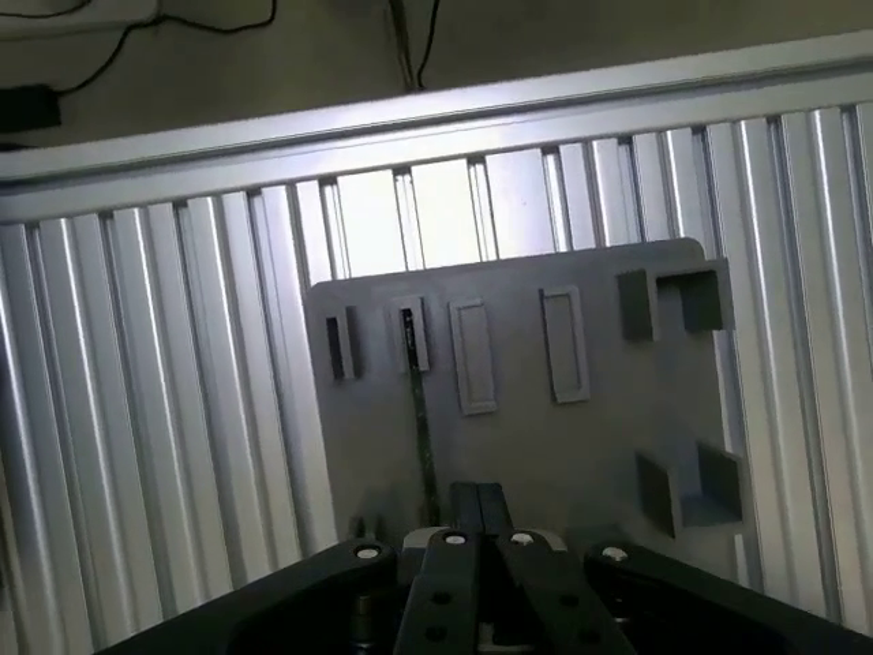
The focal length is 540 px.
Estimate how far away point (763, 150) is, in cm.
28.3
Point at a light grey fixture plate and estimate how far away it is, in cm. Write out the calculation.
Location: (550, 396)
Endpoints: (324, 443), (719, 402)
Apparent size = sqrt((719 - 324)^2 + (443 - 402)^2) = 397 px
Actual size: about 20.8 cm
Distance from the camera = focal length * actual size / apparent size = 540 * 20.8 / 397 = 28.3 cm
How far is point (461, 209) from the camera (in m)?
0.283
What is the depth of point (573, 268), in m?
0.277
